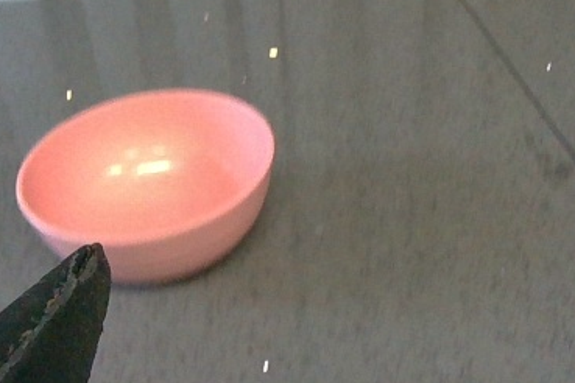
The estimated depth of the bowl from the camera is 15.2 inches.
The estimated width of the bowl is 4.9 inches.
